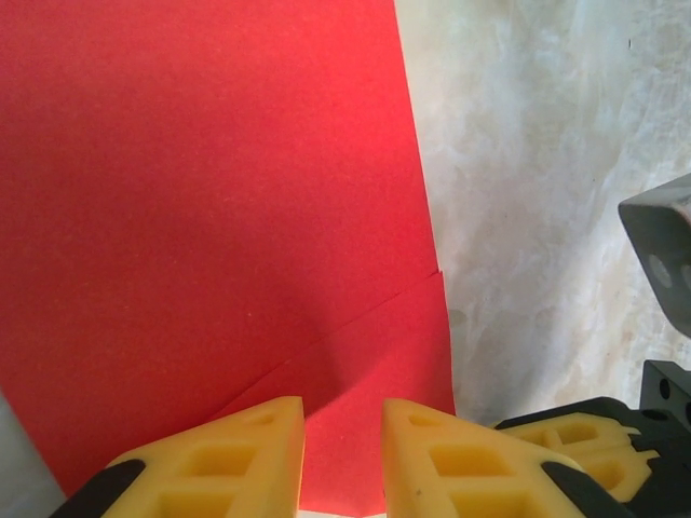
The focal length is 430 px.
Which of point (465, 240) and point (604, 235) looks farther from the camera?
point (604, 235)

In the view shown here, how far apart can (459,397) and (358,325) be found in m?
0.06

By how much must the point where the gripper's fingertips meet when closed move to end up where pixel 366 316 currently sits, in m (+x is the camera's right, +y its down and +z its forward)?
(0.006, -0.021, 0.013)

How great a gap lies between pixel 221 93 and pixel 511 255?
0.11 meters

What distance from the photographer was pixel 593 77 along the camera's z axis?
0.18 meters

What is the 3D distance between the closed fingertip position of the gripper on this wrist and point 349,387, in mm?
13

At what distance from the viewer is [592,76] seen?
0.582 feet

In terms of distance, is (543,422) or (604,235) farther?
(604,235)

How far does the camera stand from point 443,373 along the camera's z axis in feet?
0.43

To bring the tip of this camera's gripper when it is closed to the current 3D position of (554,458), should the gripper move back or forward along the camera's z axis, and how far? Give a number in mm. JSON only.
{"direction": "back", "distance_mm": 29}

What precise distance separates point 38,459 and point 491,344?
0.431 feet

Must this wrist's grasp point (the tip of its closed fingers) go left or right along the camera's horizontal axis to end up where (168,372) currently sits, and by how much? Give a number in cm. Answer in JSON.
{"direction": "left", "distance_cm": 3.1}

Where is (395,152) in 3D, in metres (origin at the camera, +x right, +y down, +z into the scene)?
(0.014, -0.028, 0.106)

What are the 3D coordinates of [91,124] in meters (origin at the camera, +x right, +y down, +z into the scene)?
(-0.037, -0.021, 0.063)

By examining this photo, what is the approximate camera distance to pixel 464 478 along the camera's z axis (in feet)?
0.19

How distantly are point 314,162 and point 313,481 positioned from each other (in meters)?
0.08

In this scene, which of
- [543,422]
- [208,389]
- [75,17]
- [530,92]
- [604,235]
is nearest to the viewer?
[75,17]

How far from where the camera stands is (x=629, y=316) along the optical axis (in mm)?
254

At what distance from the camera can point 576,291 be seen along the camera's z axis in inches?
7.63

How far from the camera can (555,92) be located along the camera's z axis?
6.22 inches

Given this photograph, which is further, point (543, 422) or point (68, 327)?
point (543, 422)

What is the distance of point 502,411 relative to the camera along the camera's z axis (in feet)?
0.53

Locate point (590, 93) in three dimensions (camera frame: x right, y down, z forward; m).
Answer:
(0.106, -0.072, 0.178)

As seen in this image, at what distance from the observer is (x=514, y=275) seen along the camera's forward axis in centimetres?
15.4

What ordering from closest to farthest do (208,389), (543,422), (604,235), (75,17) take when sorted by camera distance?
(75,17) < (208,389) < (543,422) < (604,235)

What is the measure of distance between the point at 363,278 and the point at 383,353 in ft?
0.07

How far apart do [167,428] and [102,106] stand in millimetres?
56
